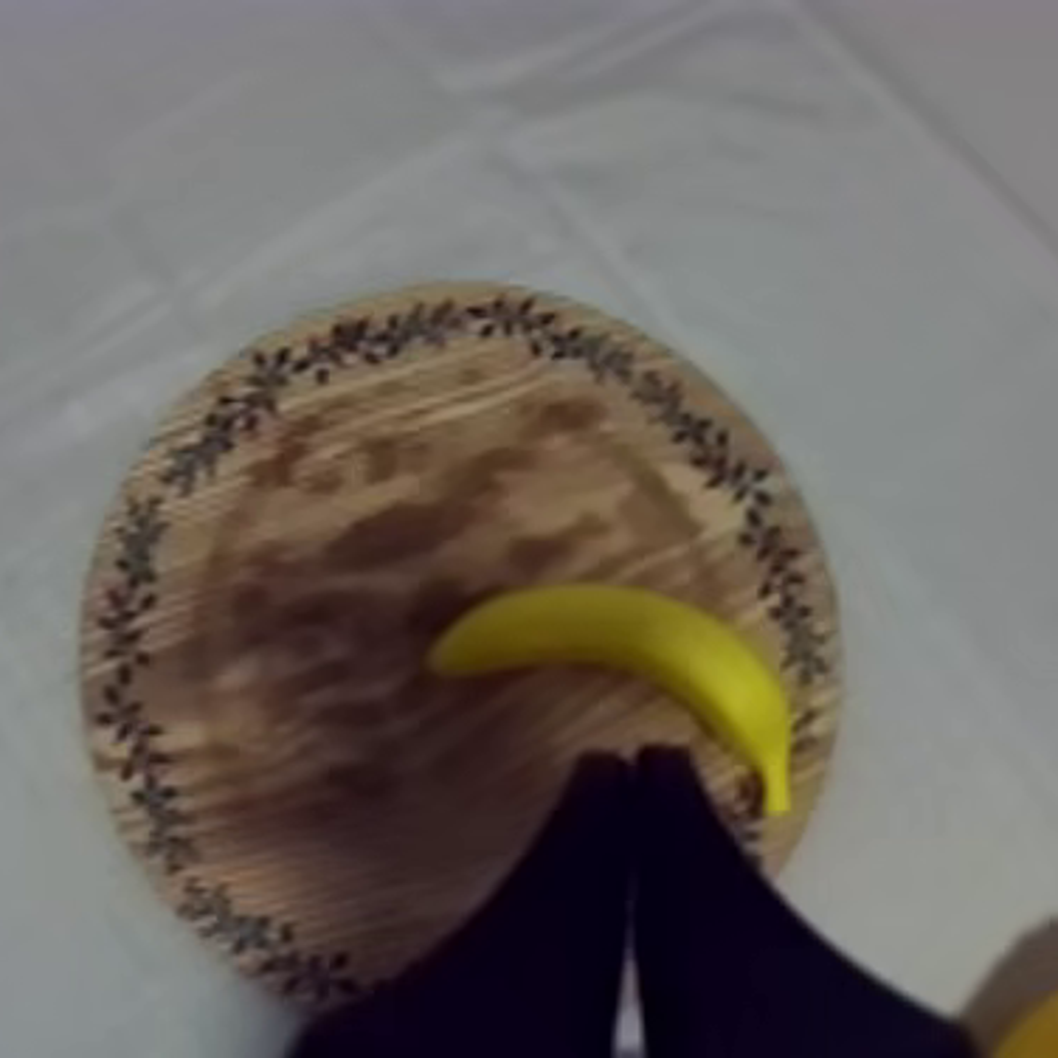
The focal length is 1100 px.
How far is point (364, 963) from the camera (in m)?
0.37
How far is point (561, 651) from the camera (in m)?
0.40
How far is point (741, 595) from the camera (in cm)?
44.2
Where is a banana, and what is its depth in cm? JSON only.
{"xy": [609, 626], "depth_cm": 39.9}
